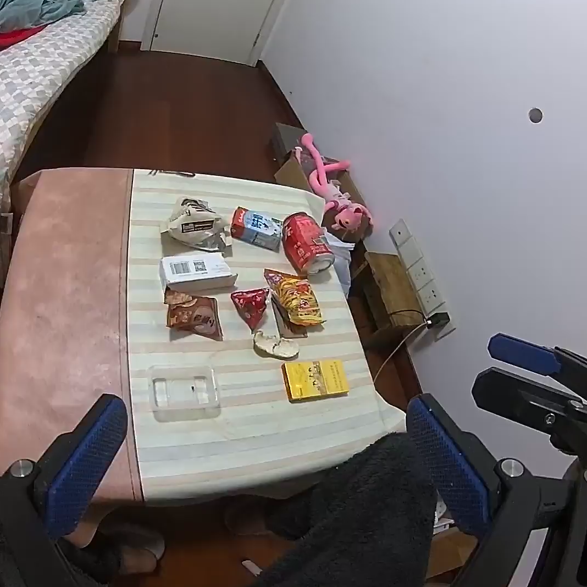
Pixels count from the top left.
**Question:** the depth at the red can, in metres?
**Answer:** 0.557

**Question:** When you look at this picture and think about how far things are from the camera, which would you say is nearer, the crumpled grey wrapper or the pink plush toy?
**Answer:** crumpled grey wrapper

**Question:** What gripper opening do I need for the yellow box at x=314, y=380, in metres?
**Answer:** 0.057

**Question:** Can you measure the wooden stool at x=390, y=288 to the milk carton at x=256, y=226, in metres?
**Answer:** 0.594

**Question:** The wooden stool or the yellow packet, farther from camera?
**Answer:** wooden stool

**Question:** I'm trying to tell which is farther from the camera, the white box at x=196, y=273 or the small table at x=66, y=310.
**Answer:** white box

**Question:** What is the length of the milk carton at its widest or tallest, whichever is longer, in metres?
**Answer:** 0.088

